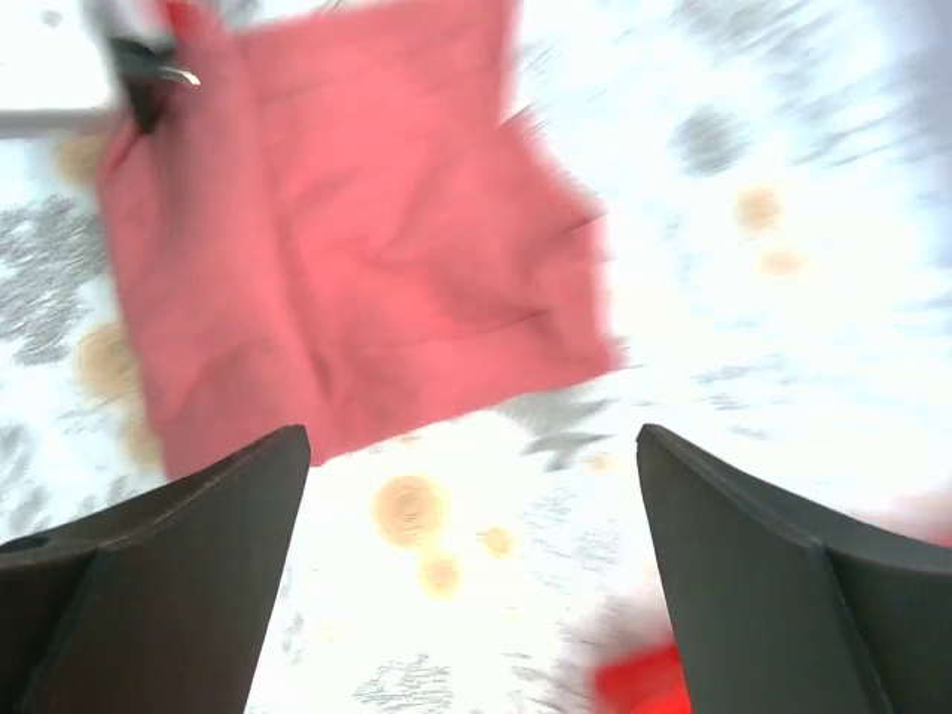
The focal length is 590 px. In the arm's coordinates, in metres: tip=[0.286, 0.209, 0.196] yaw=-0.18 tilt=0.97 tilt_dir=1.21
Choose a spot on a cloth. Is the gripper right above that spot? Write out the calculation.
Cloth: at (359, 261)
Spot straight below the gripper: (388, 422)
Error right in the image ≈ -0.019 m
Error up in the image ≈ 0.092 m
Image right, in the arm's axes = (cos(yaw), sin(yaw)) = (cos(-0.18), sin(-0.18)) = (0.984, -0.179)
Image up, in the arm's axes = (-sin(yaw), cos(yaw)) = (0.179, 0.984)
Move = error right * image right + error up * image up = -0.019 * (0.984, -0.179) + 0.092 * (0.179, 0.984) = (-0.002, 0.094) m
Goal = tip + move = (0.286, 0.209) + (-0.002, 0.094) = (0.284, 0.303) m
Distance to move = sqrt((-0.002)^2 + 0.094^2) = 0.094 m
Lined up (within 0.02 m)? 0.094 >= 0.02, so no
